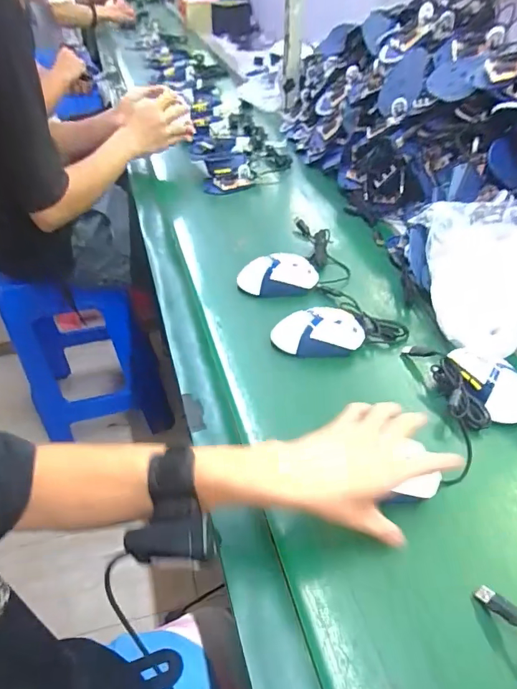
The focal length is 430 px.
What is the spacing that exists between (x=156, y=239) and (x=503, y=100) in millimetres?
626

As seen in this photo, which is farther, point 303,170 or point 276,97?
point 276,97

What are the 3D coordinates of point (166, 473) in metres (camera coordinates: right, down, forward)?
(-0.072, 0.103, 0.319)

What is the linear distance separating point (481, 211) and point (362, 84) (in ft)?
1.967

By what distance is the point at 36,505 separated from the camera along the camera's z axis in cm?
31.3

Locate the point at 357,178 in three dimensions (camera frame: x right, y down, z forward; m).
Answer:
(0.219, -0.329, 1.070)

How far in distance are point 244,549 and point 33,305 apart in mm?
1152

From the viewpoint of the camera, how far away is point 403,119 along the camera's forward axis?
3.311 feet

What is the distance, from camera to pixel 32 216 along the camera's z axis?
966 millimetres

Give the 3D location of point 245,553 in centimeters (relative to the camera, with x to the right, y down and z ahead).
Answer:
(-1.2, 18.5, 34.0)

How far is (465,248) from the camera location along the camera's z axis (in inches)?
28.13

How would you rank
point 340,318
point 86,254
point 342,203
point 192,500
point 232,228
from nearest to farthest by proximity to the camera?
point 192,500 < point 340,318 < point 232,228 < point 342,203 < point 86,254

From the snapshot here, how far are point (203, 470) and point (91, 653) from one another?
0.971 feet

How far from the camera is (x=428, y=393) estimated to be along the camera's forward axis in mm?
560

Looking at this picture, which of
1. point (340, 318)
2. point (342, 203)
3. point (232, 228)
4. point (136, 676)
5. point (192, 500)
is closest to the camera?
point (192, 500)

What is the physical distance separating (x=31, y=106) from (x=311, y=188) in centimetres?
60.3

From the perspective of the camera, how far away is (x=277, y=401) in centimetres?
65.3

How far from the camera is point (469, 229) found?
28.87 inches

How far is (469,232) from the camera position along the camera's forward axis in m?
0.731

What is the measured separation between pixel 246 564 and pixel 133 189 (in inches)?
39.41

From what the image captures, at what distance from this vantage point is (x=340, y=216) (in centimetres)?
102.4

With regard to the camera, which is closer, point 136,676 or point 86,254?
point 136,676

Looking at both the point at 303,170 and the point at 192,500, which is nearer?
the point at 192,500
